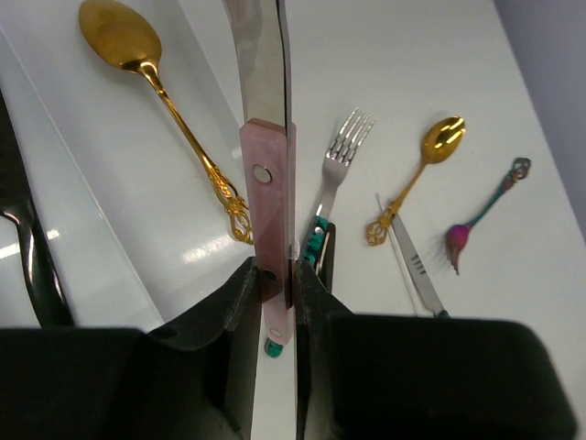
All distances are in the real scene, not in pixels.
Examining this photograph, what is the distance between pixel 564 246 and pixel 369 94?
1.068 ft

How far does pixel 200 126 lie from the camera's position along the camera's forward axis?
259 millimetres

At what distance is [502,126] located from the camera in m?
0.41

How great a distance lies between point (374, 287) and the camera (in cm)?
31.9

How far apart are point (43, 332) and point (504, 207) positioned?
455mm

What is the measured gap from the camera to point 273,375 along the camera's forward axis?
0.900 ft

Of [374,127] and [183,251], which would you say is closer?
[183,251]

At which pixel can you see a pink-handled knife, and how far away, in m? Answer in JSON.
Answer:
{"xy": [267, 201], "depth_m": 0.097}

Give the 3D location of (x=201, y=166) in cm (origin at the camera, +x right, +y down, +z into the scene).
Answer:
(-6.3, -4.3, 26.0)

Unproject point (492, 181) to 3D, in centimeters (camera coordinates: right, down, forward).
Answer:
(22.6, -4.9, 39.6)

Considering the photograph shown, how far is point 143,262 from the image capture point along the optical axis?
238 millimetres

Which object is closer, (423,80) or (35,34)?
(35,34)

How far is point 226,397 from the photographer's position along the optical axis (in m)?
0.07

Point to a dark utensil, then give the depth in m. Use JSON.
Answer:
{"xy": [32, 267], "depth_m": 0.210}

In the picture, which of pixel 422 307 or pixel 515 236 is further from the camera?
pixel 515 236

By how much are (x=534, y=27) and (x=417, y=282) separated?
36.7 centimetres

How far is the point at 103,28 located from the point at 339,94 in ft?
0.62

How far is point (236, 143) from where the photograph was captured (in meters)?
0.26

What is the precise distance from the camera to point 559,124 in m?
0.46
